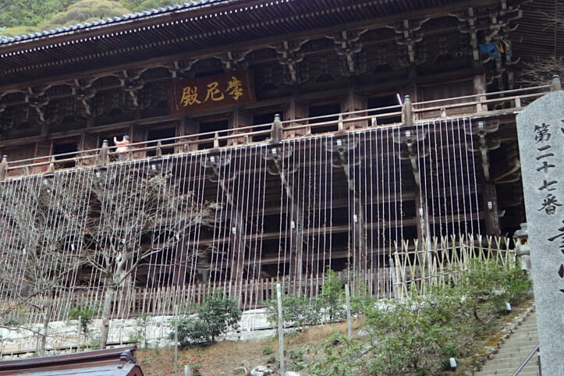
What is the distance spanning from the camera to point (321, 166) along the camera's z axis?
1679cm

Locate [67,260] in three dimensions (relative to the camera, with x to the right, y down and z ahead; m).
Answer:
(-5.46, 1.83, 16.70)

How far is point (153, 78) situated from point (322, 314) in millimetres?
9250

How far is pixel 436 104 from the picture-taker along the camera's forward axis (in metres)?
18.1

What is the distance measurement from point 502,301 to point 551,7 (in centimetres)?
862

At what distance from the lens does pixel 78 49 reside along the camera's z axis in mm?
18323

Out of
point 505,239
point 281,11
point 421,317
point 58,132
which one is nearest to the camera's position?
point 421,317

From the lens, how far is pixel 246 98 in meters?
19.0

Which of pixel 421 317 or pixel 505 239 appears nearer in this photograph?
pixel 421 317

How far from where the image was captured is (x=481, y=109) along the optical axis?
52.0 feet

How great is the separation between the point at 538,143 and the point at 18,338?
12.9 m

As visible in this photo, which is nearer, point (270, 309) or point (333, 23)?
point (270, 309)

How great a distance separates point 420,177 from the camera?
16.4 metres

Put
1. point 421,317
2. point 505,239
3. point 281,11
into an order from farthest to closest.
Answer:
1. point 281,11
2. point 505,239
3. point 421,317

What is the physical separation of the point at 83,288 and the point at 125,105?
6.28m

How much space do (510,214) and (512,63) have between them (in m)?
4.06

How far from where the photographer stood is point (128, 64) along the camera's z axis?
1895cm

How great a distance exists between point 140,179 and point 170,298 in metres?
3.26

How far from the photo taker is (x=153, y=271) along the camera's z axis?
57.6 ft

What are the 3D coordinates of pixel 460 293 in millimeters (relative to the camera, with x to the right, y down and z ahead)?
(2843, 1690, 10792)

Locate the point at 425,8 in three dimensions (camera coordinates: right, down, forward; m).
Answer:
(3.49, -4.38, 16.76)

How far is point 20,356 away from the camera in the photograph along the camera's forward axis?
592 inches

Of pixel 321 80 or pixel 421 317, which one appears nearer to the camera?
pixel 421 317
